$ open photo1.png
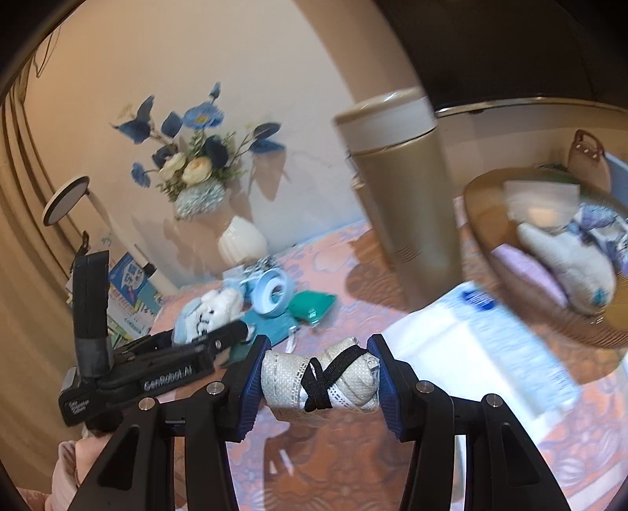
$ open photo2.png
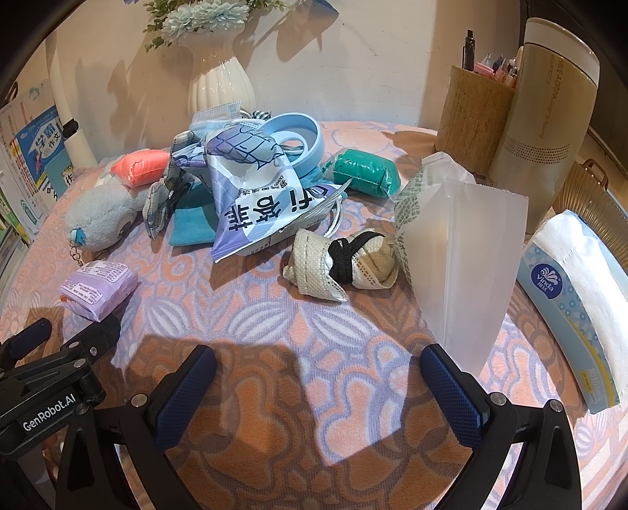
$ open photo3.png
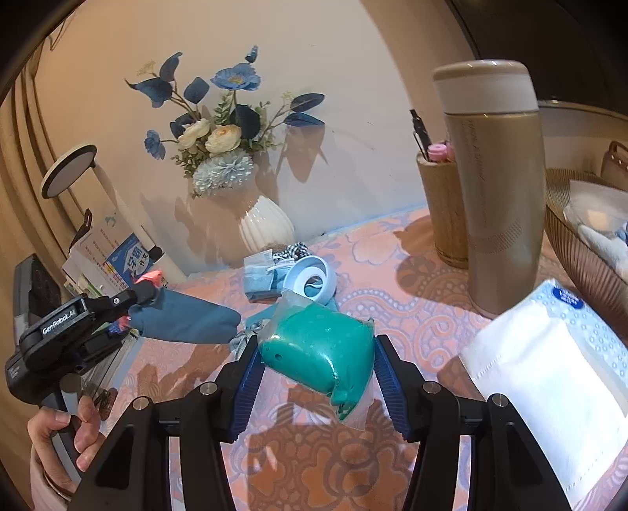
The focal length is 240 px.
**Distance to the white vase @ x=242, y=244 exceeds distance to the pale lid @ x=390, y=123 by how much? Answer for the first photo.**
311 millimeters

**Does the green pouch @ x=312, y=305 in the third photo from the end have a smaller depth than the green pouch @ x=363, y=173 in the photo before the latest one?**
no

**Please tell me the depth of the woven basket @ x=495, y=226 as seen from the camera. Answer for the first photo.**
223 millimeters

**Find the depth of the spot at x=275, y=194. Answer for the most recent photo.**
425 millimeters

